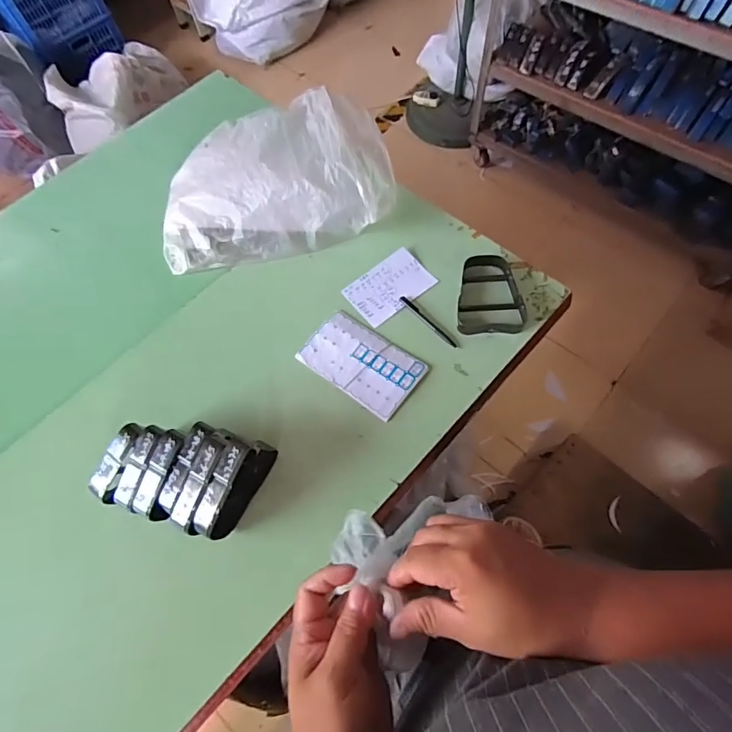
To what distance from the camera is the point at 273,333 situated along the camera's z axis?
980mm

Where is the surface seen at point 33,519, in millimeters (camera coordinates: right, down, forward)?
(-515, 238, 710)

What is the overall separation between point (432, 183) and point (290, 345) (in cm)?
135.2

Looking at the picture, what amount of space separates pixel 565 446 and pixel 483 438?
0.769 ft

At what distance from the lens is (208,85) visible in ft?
3.733

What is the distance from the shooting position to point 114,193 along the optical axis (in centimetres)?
114.3

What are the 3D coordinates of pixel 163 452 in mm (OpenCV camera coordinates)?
(-288, 123, 651)

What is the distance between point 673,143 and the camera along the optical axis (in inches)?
54.79

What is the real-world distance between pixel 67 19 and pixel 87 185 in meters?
1.368

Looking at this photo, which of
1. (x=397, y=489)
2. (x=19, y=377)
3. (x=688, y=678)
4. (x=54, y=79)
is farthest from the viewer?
(x=54, y=79)

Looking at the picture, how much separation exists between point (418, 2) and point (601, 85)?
4.288 ft

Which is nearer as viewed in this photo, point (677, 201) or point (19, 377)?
point (19, 377)

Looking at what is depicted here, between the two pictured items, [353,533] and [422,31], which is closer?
[353,533]

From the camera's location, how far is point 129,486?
0.667 metres

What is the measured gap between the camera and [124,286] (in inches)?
48.88

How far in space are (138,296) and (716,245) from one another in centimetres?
182.1

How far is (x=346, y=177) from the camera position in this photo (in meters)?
0.800

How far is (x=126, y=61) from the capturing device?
1725mm

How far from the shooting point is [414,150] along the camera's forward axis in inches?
78.84

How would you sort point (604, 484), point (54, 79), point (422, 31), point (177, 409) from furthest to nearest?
point (422, 31)
point (54, 79)
point (604, 484)
point (177, 409)

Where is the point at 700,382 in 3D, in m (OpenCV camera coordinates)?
(1.082, 0.053, 1.479)

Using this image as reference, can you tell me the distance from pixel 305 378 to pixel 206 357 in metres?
0.246

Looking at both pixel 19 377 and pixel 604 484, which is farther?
pixel 604 484
